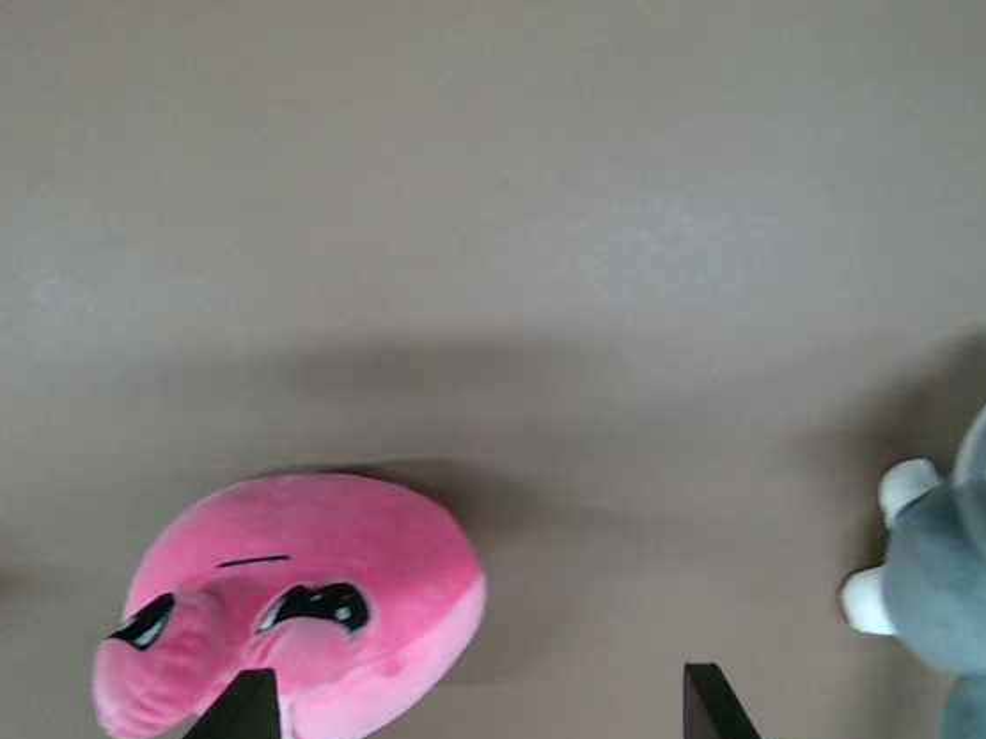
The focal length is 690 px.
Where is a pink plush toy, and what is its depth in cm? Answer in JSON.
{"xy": [336, 580], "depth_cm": 29.7}
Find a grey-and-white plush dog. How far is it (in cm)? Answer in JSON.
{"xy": [981, 583], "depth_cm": 33.9}
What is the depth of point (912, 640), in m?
0.386
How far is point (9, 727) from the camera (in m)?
0.489
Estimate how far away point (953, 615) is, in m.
0.354
